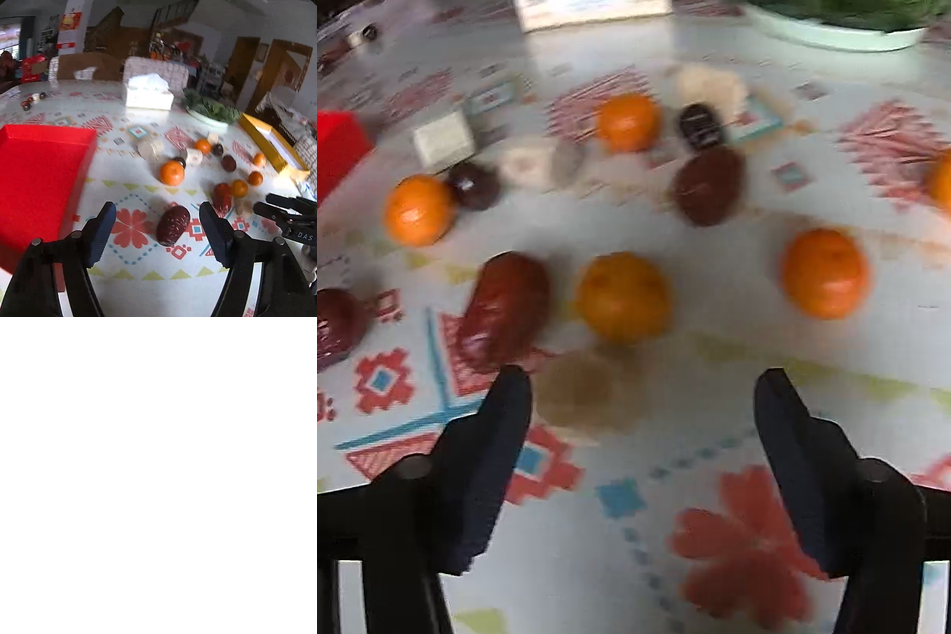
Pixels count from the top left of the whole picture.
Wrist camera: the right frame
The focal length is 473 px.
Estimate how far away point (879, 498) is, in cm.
6.3
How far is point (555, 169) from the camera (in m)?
0.23
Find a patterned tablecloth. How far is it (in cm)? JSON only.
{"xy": [725, 492], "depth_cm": 13.2}
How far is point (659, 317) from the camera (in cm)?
16.2
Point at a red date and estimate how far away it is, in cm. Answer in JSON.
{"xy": [504, 309], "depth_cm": 16.2}
